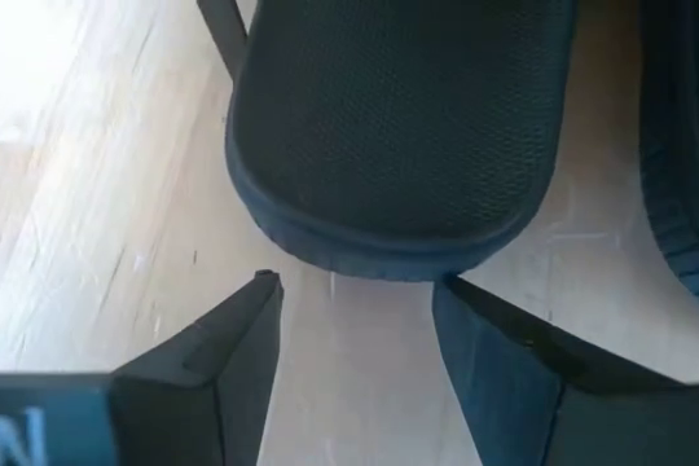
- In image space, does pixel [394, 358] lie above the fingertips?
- No.
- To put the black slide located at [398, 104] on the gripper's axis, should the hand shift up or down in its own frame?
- Up.
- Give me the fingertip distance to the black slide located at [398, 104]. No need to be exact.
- Approx. 2 inches.
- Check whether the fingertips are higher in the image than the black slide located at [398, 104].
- No.
